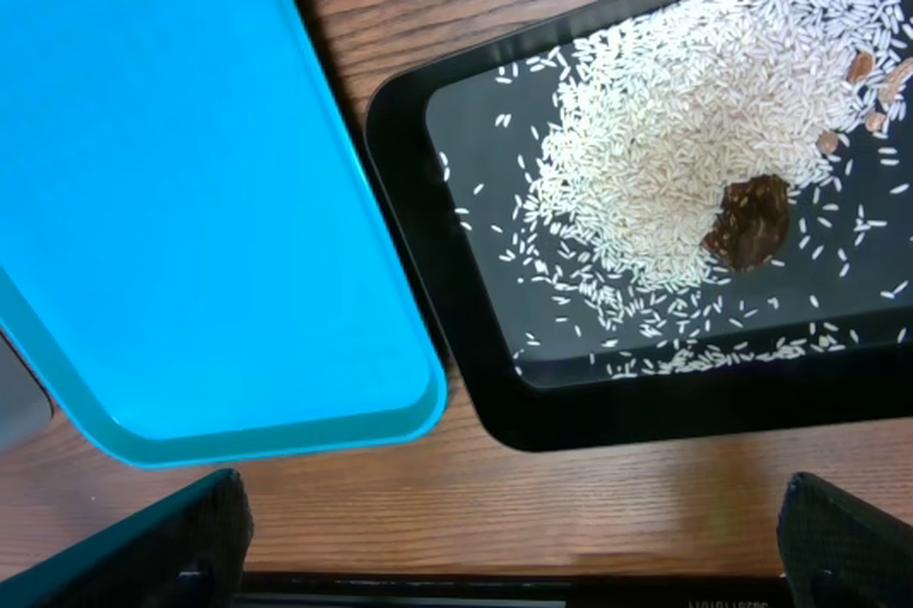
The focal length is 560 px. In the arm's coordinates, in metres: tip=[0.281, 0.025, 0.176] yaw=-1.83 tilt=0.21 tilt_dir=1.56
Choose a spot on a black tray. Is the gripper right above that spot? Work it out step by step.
Black tray: pixel (553, 409)
Where the gripper would land: (596, 196)
Error right in the picture ≈ -0.014 m
Error up in the picture ≈ -0.118 m
Picture right, in the arm's axes = (cos(yaw), sin(yaw)) = (cos(-1.83), sin(-1.83)) = (-0.256, -0.967)
Picture up, in the arm's axes = (-sin(yaw), cos(yaw)) = (0.967, -0.256)
Move = error right × picture right + error up × picture up = -0.014 × (-0.256, -0.967) + (-0.118) × (0.967, -0.256) = (-0.111, 0.044) m
Goal = tip + move = (0.281, 0.025) + (-0.111, 0.044) = (0.170, 0.069) m
Distance to move = √((-0.111)² + 0.044²) = 0.119 m
Lined up (within 0.02 m)? 0.119 ≥ 0.02, so no
